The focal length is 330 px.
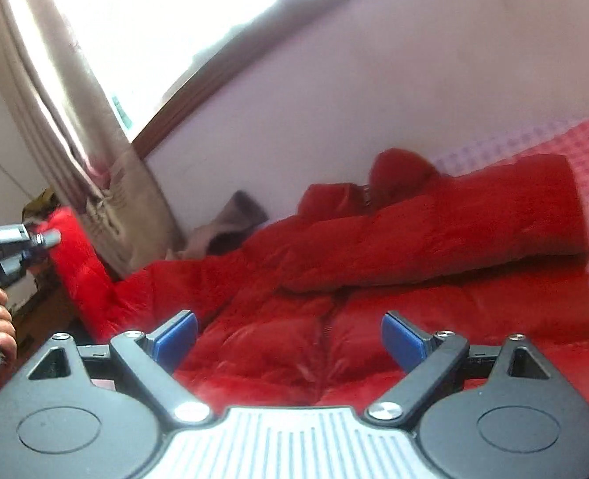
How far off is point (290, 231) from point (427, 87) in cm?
32.4

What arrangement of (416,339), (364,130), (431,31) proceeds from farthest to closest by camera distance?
(364,130)
(431,31)
(416,339)

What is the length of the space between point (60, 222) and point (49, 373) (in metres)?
0.472

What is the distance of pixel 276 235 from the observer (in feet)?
1.648

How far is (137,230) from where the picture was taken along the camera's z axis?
0.945m

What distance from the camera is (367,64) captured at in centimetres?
48.2

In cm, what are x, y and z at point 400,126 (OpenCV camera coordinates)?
(18.2, -19.5, 51.9)

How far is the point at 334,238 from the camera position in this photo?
1.272ft

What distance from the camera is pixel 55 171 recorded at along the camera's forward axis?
2.624ft

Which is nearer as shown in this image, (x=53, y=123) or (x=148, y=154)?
(x=53, y=123)

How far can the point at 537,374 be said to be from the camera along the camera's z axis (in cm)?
6.3

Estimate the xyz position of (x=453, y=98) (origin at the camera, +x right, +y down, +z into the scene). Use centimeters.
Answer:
(25.5, -22.6, 44.5)

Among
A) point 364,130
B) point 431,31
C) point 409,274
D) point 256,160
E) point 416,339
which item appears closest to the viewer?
point 416,339

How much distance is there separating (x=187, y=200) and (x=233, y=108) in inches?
13.86

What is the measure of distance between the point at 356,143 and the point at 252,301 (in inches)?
13.94

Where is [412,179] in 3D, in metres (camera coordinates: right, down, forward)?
(0.163, -0.083, 0.424)

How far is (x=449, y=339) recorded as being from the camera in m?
0.084

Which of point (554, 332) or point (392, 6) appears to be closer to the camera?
point (554, 332)

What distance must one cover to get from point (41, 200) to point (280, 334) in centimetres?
121.1

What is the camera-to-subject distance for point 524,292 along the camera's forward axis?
7.76 inches

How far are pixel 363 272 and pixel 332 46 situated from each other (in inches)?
15.96

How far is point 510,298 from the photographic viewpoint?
0.200 m
